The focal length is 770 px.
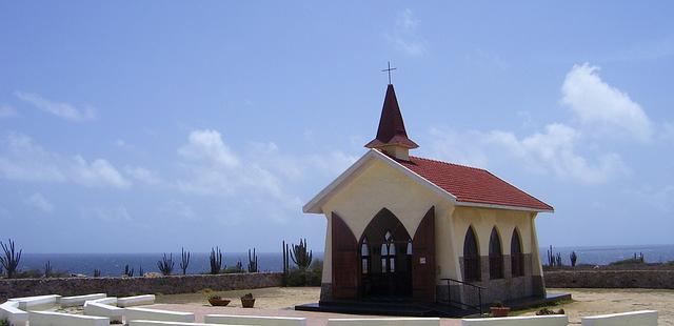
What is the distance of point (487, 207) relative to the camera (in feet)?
79.0

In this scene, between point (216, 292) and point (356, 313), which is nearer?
point (356, 313)

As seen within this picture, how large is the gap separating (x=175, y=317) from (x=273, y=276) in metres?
20.0

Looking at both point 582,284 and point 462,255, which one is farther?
point 582,284

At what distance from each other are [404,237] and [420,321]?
8.29m

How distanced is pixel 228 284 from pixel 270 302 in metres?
8.17

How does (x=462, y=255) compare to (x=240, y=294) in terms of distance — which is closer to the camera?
(x=462, y=255)

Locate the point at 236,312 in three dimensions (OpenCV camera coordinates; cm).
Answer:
(-279, 417, 2138)

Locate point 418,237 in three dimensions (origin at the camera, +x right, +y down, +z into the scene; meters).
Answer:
(2.42, 2.20, 22.81)

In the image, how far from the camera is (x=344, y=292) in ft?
78.0

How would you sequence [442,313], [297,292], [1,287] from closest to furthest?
[442,313] < [1,287] < [297,292]

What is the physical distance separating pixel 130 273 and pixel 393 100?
20008 mm

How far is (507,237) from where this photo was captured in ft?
86.7

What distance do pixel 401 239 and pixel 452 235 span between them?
6.37ft

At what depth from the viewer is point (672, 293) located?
29812mm

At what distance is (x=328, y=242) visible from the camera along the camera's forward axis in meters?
24.8

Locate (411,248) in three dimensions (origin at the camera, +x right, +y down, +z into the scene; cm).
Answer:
(230, 266, 2386)

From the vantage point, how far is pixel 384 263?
82.1ft

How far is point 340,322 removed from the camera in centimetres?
1560

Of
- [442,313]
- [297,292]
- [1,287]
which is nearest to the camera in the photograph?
[442,313]

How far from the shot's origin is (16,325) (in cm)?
1944

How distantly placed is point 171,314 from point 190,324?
5.83ft

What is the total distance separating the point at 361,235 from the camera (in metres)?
24.0
